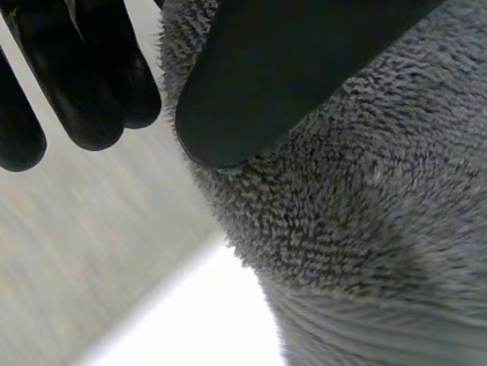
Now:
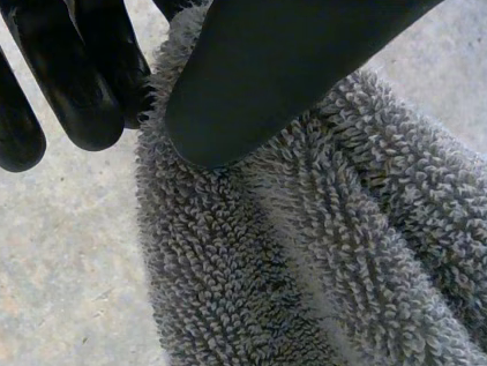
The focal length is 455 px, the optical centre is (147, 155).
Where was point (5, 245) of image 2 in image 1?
out of view
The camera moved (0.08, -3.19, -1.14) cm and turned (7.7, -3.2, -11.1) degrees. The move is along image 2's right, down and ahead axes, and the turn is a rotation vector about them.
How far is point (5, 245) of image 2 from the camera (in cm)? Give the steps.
Same point in image 1: out of view, so can't triangulate
Depth ≈ 62.9 cm
